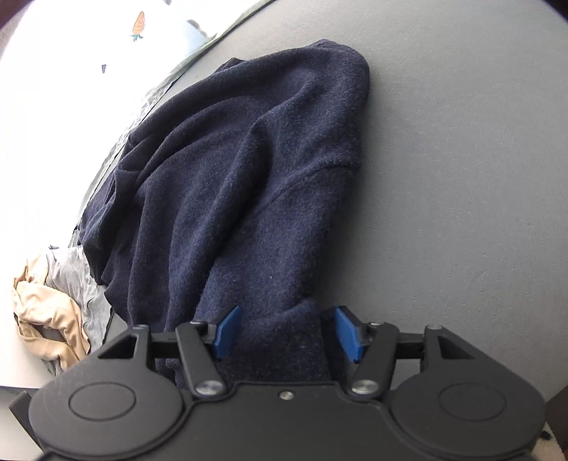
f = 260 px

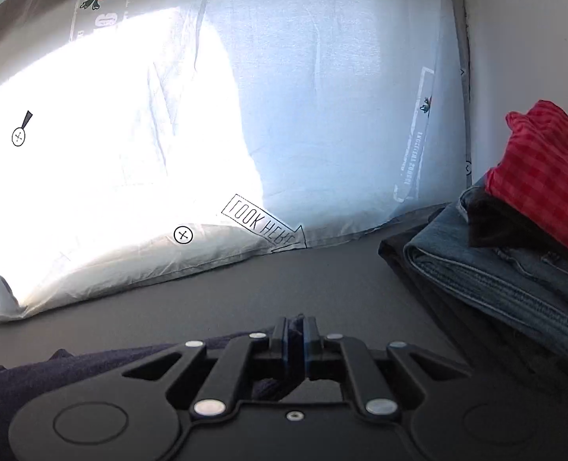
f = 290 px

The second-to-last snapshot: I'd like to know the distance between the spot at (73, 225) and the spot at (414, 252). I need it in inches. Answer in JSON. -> {"value_in": 34.6}
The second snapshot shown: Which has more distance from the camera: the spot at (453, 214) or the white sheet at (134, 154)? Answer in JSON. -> {"value": "white sheet at (134, 154)"}
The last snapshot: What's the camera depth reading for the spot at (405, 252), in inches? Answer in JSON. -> {"value_in": 11.4}
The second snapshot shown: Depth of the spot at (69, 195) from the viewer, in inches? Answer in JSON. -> {"value_in": 12.7}
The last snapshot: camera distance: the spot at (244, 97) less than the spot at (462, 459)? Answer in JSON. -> {"value": false}
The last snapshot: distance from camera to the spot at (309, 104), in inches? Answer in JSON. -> {"value_in": 14.4}
